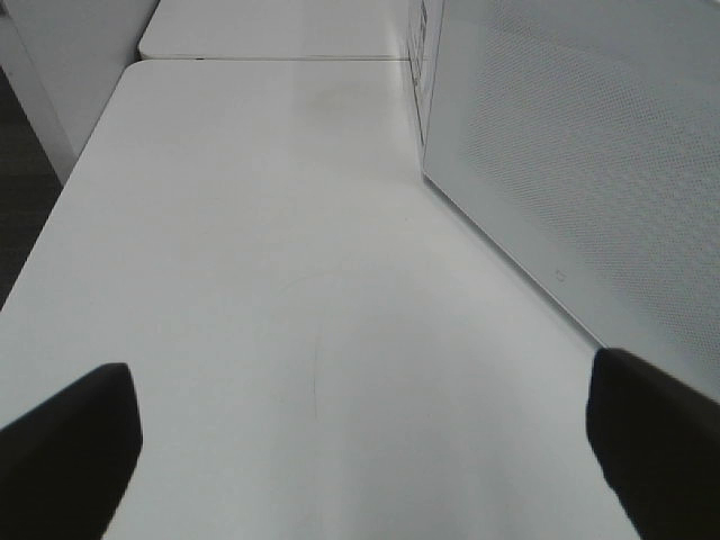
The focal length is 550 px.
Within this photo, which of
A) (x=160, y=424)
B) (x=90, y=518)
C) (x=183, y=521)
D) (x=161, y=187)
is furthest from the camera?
(x=161, y=187)

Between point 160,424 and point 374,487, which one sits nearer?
point 374,487

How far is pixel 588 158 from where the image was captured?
0.352 metres

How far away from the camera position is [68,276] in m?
0.467

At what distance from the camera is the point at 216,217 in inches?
20.24

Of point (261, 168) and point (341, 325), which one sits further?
point (261, 168)

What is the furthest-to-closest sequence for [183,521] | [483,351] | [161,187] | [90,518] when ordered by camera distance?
[161,187] → [483,351] → [183,521] → [90,518]

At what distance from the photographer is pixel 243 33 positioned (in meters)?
0.745

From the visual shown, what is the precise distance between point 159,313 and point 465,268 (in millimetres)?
254

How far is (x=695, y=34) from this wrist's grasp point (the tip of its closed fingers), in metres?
0.252

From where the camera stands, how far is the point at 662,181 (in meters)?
0.313

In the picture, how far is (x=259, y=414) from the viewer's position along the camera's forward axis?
1.266ft

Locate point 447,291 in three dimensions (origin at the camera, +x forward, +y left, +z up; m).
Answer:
(0.459, -0.074, -0.038)

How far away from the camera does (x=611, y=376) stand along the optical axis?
11.0cm

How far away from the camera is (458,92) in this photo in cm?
44.6

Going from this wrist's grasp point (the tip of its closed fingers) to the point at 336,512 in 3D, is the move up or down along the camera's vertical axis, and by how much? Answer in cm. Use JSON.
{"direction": "down", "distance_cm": 13.2}

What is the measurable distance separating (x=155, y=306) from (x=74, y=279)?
7.8 centimetres

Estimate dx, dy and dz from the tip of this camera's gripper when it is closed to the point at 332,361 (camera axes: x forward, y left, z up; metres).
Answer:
(0.293, 0.019, -0.055)

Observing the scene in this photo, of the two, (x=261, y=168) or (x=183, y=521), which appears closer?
(x=183, y=521)

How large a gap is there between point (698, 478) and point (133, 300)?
0.432 m

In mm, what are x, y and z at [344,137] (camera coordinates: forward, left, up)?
(597, 14, 116)

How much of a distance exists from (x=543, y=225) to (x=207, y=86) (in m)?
0.437

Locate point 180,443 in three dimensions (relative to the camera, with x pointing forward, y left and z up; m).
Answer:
(0.371, 0.118, -0.132)

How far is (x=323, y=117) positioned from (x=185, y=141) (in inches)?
5.95

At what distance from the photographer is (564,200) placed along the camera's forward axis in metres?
0.386

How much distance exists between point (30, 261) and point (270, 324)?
219 millimetres

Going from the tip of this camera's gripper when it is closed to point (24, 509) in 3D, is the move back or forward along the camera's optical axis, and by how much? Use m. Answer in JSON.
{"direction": "back", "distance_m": 0.038}
